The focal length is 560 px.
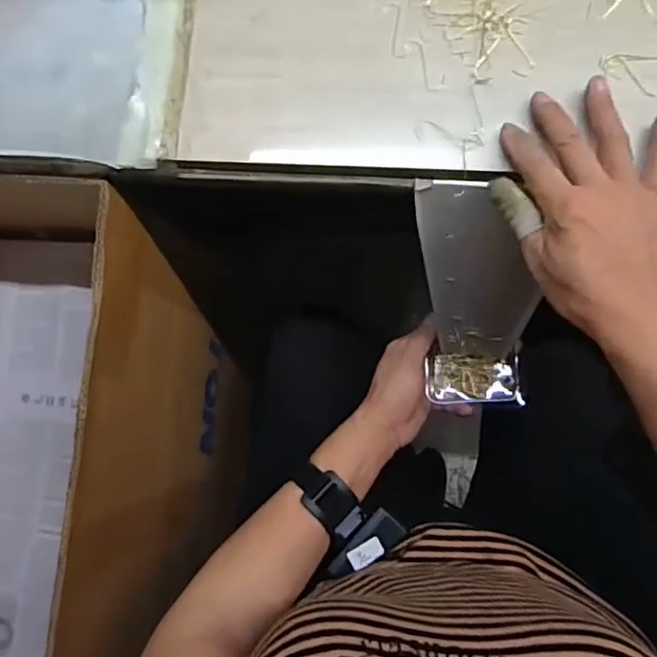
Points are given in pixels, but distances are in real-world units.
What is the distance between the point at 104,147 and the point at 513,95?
0.304 m

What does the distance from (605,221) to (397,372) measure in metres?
0.208

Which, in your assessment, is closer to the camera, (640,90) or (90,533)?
(640,90)

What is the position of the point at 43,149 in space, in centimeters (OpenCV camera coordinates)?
(-22.7, -14.3, 44.9)

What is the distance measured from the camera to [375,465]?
47.6 cm

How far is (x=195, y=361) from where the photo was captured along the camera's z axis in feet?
2.145

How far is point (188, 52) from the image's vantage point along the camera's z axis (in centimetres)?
43.2

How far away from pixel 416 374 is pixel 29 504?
1.480 feet

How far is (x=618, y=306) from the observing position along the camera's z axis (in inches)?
12.81

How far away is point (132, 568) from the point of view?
1.740ft

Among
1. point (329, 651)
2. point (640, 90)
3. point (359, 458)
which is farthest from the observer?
point (359, 458)

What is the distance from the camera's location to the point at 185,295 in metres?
0.621

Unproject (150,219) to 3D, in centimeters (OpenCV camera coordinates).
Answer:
(-20.0, -12.2, 63.0)

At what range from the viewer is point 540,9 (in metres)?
0.388

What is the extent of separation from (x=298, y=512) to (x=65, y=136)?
348 mm

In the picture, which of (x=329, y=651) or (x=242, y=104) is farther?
(x=242, y=104)

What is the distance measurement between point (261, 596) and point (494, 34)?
0.438 m

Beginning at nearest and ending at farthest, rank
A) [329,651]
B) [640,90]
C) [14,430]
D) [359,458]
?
[329,651], [640,90], [359,458], [14,430]

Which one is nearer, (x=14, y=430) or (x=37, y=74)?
(x=37, y=74)

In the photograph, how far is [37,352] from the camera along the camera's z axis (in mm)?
631

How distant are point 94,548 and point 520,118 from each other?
0.461 metres

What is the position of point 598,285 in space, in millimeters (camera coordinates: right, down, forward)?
(157, -25, 327)

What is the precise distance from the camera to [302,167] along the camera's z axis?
0.424 meters
